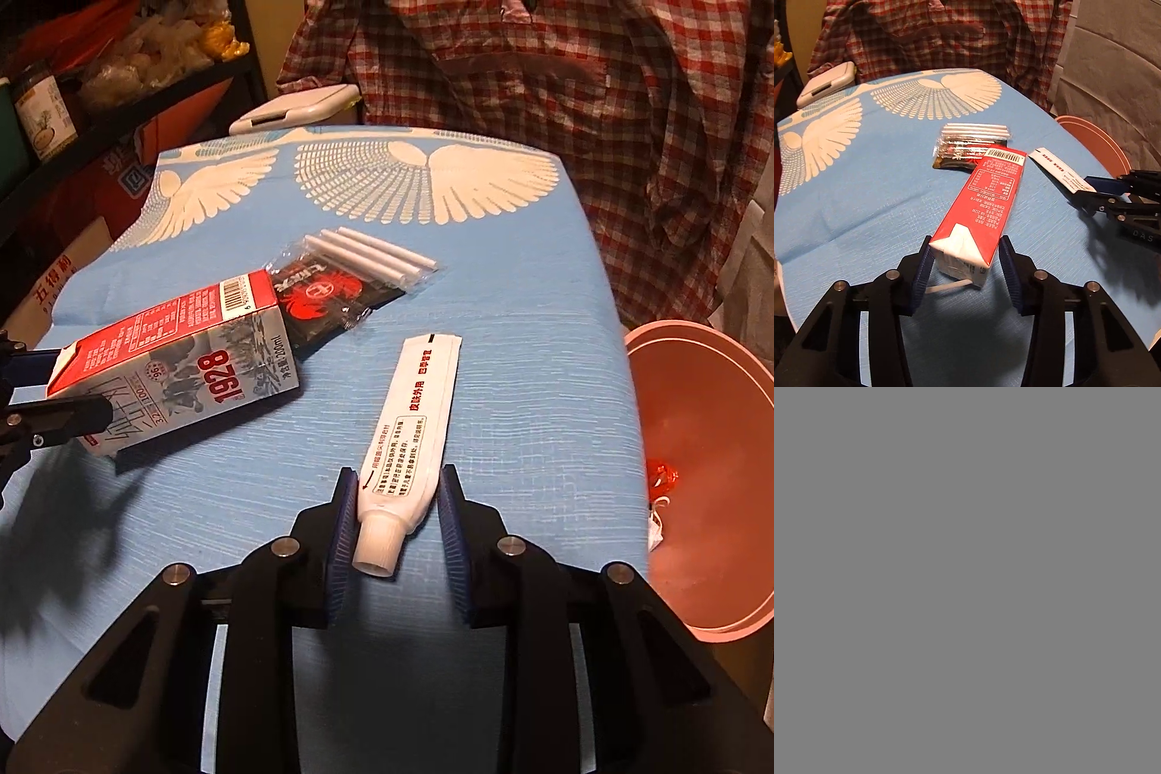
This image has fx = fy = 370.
1. What's the depth to the carton near <189, 368>, in m? Digits only.
0.14
2. what depth is the white tube near <414, 412> at
Report lengths in m. Digits only.
0.14
3. Tell me how far into the scene the spot at <504, 553> sits, measured from the camera. Report lengths in m. Digits only.
0.07
